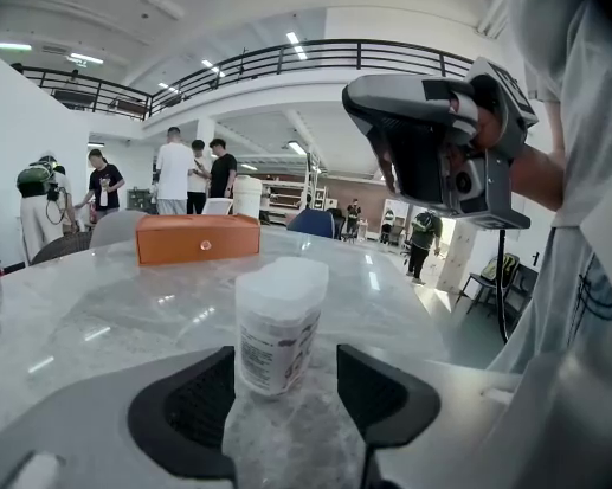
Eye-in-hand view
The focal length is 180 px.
> The cotton swab container at (278,323) and pixel (133,190): which one is nearer to the camera?
The cotton swab container at (278,323)
> How much further away from here is pixel (404,277) than pixel (345,309)? (Unit: m)
0.17 metres
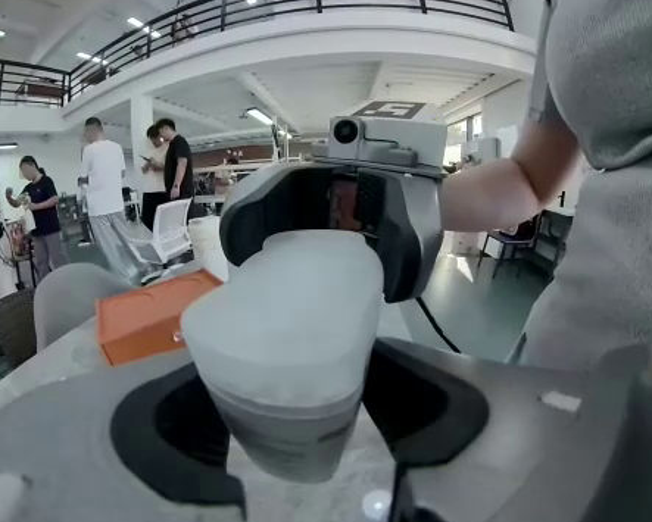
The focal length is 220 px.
> Pixel (171,147) and pixel (343,68): which one is nearer to the camera?
Pixel (171,147)
> How much further away from here is pixel (146,66) than pixel (117,306)? (Unit: m)
1.35 metres
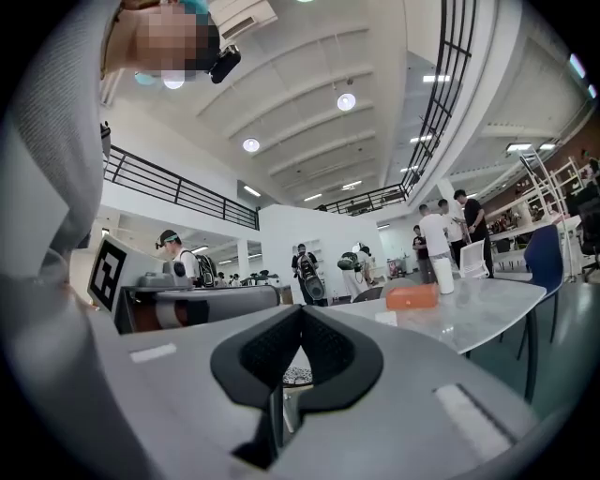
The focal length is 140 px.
> Pixel (345,288) and pixel (397,203): which one is nearer to the camera?
Pixel (345,288)
> How much further away from here is pixel (398,147) than the orange box at (412,296)? (Unit: m)
4.96 metres
